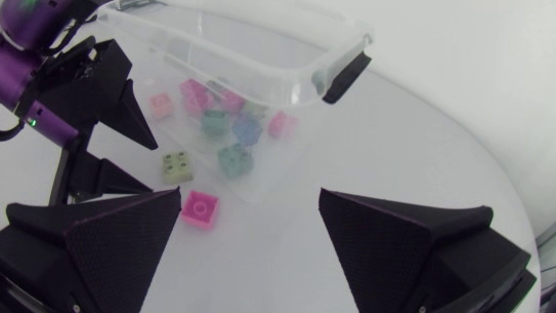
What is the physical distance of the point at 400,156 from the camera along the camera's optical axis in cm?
34.3

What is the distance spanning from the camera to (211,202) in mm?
229

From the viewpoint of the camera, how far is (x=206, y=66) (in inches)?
4.72

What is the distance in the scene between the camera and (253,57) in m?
0.309

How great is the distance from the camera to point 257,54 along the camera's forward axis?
11.94 inches

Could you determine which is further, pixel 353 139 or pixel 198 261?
pixel 353 139

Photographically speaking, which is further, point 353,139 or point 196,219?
point 353,139

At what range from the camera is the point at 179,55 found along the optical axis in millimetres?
128

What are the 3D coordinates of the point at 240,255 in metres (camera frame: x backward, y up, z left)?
(-0.218, -0.100, 0.036)

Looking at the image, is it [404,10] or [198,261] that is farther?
[404,10]

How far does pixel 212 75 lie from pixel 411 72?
0.522 m

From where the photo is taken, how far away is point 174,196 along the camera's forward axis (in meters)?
0.092

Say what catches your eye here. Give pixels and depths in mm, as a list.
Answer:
- container [243, 24]: 283 mm
- lime brick [177, 165]: 248 mm
- red brick [199, 208]: 225 mm

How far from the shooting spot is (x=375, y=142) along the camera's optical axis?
1.164 ft

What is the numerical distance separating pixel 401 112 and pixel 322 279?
365 millimetres

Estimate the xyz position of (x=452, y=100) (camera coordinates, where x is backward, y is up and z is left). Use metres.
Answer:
(-0.443, 0.123, -0.433)

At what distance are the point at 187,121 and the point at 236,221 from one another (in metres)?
0.168

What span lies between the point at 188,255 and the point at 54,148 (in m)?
0.281
